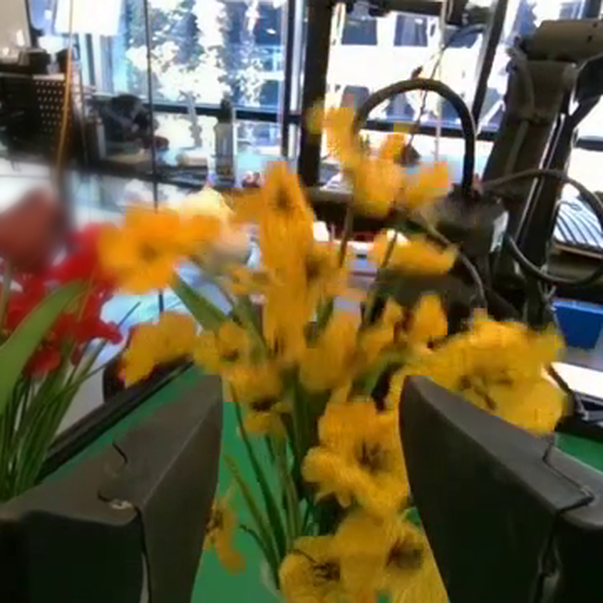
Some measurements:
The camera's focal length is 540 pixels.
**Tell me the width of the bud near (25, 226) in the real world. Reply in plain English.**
The width of the bud near (25, 226) is 4.6 cm.

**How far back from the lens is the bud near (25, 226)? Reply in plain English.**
The distance between the lens and the bud near (25, 226) is 28.3 cm.

